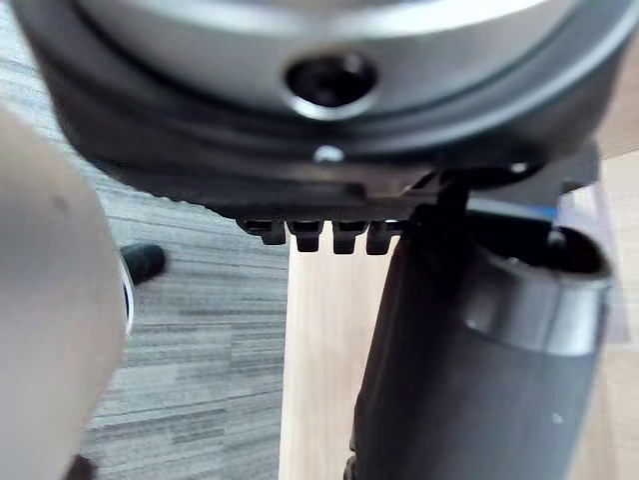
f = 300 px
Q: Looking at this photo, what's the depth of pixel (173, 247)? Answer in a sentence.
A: The distance between the camera and pixel (173, 247) comes out to 55.6 centimetres.
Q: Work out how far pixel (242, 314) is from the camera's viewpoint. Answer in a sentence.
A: Measured from the camera, pixel (242, 314) is 61.5 centimetres away.
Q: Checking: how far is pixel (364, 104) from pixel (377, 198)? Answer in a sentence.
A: The vector from pixel (364, 104) to pixel (377, 198) has a length of 2.4 centimetres.
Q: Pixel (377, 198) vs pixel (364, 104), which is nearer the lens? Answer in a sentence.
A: Comparing how far pixel (377, 198) and pixel (364, 104) are from the camera, the nearer is pixel (364, 104).
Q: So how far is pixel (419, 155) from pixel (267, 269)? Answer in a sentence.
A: The segment joining pixel (419, 155) and pixel (267, 269) has a length of 62.7 centimetres.
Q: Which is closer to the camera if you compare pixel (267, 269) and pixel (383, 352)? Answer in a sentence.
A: Comparing how far pixel (267, 269) and pixel (383, 352) are from the camera, the nearer is pixel (383, 352).
